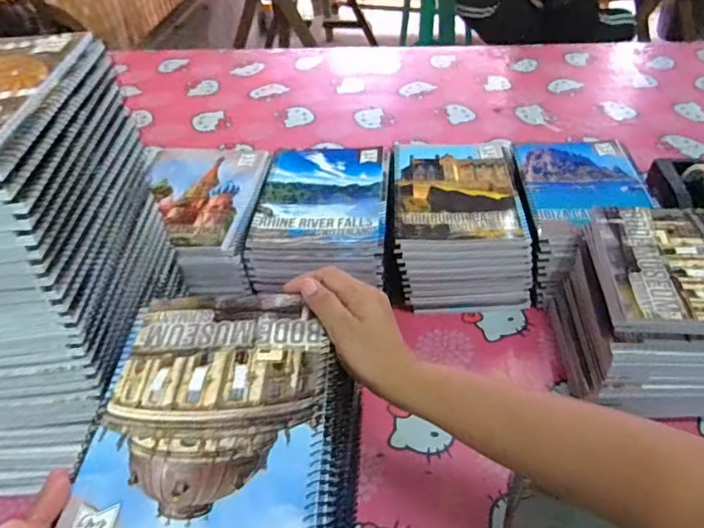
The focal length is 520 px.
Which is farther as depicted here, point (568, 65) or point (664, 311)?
point (568, 65)

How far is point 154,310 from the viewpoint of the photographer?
1.424 ft

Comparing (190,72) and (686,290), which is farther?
(190,72)

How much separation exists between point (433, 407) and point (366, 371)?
54mm

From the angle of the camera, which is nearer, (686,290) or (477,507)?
(686,290)

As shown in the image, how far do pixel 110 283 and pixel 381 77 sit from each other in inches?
33.52

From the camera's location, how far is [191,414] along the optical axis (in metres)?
0.365

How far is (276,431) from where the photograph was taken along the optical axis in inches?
13.76

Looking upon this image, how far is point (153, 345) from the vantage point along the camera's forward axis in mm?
409

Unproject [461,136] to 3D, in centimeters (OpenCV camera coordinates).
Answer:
(20.6, -23.9, 94.1)

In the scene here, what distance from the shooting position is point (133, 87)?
46.04 inches

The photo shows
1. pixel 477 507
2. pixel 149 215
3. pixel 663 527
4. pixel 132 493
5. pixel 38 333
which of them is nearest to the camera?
pixel 663 527

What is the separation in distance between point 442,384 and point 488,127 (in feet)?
2.332

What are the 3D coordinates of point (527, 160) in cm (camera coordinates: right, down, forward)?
(23.4, -13.8, 66.0)

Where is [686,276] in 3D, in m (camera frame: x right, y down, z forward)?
(0.302, 0.012, 0.438)

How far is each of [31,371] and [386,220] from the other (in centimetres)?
36.1

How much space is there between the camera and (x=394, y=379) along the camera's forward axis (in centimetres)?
37.7

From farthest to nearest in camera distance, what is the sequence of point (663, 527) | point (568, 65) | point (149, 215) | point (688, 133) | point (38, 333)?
point (568, 65) → point (688, 133) → point (149, 215) → point (38, 333) → point (663, 527)

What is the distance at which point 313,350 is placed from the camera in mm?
393

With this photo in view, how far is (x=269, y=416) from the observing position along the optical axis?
357 millimetres

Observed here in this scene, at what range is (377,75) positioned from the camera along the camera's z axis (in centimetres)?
114.5

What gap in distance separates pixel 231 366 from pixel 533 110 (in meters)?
0.821

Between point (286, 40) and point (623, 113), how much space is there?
5.642 feet
